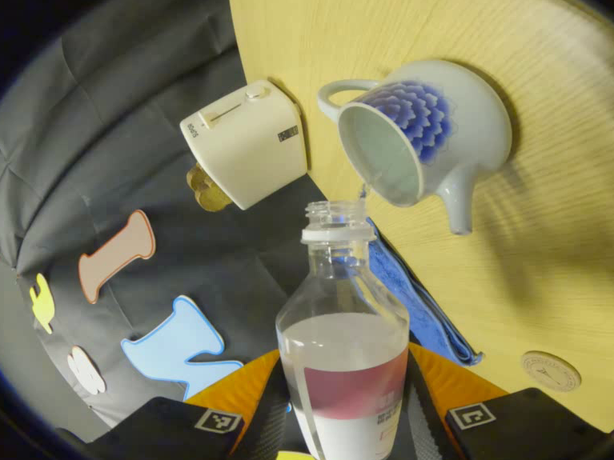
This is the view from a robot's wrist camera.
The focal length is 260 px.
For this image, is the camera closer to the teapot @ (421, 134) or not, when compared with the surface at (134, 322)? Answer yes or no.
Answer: Yes.
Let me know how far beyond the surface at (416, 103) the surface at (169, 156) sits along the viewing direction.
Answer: Roughly 40.0 centimeters.
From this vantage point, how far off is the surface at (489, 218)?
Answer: Roughly 16.6 centimeters.
